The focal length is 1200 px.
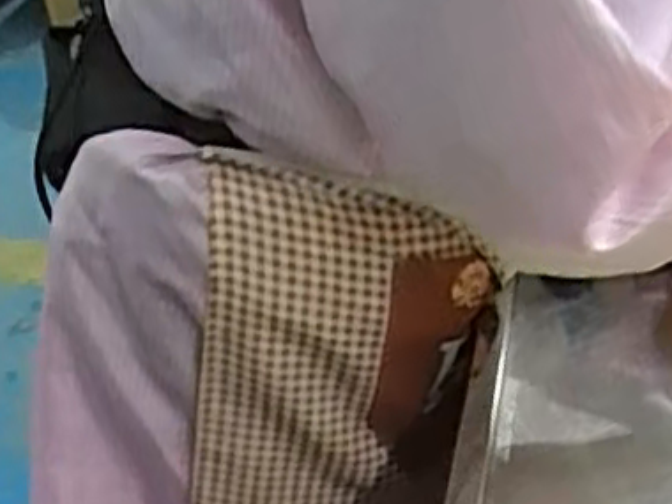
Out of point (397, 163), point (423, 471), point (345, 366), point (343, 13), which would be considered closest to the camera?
point (343, 13)

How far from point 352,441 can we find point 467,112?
0.871 feet

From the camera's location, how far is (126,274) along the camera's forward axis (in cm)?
75.7

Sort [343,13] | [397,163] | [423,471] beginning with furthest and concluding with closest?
[423,471] > [397,163] > [343,13]

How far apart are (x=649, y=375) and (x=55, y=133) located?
0.448 meters

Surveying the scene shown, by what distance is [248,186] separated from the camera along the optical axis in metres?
0.719

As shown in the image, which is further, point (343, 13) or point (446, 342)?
point (446, 342)

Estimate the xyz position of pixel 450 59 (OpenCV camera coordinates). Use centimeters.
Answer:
(6.0, -10.1, 62.9)

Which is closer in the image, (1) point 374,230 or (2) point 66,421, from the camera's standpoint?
(1) point 374,230

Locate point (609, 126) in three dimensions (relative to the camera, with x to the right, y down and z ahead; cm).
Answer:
(12.7, -5.8, 55.5)

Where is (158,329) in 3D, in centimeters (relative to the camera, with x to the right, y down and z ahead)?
(-11.4, 5.0, 77.3)

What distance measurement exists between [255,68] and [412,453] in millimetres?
321

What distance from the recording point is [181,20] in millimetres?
668

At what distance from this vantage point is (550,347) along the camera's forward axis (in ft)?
2.760

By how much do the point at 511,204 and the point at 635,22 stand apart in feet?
0.649

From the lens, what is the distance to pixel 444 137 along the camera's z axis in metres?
0.679

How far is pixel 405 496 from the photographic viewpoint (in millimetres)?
866

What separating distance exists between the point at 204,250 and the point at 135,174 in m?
0.063

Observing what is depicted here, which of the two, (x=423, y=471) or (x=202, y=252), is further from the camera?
(x=423, y=471)

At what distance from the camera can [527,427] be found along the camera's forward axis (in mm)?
860

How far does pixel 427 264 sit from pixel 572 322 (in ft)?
0.493

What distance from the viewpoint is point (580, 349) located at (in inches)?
33.34

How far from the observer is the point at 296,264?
0.728 metres
